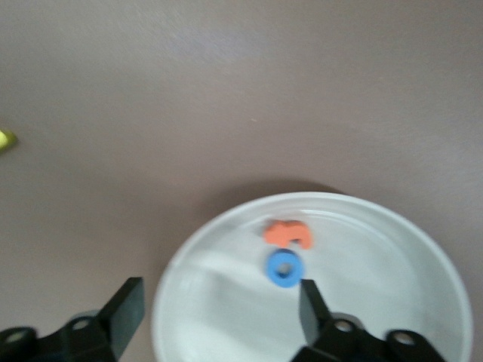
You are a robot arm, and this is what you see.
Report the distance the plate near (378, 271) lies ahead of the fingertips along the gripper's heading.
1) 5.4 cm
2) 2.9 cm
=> 2) 2.9 cm
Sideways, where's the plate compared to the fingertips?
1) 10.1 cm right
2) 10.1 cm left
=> 1) 10.1 cm right
